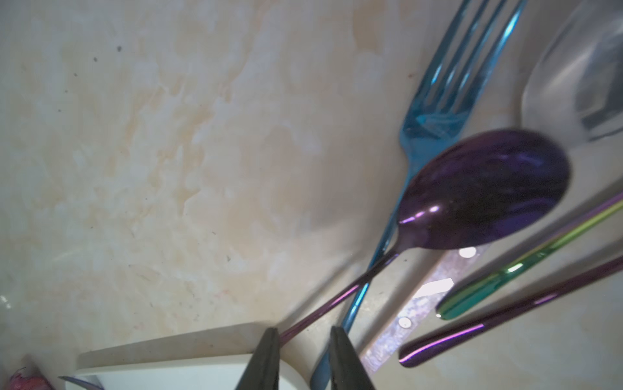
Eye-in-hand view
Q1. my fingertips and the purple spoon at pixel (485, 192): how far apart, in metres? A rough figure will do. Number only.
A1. 0.08

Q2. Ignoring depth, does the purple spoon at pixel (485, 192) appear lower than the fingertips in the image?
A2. no

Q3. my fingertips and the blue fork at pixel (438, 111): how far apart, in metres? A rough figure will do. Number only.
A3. 0.10

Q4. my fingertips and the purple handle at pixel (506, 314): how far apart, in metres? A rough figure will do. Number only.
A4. 0.09

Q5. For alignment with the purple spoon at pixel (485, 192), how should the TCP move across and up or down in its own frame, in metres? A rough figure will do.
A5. right by 0.06, up by 0.06

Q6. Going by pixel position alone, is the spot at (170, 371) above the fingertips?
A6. no

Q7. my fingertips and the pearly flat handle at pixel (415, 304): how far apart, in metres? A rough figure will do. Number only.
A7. 0.06

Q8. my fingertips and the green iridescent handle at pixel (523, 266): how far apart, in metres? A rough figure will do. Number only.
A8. 0.09

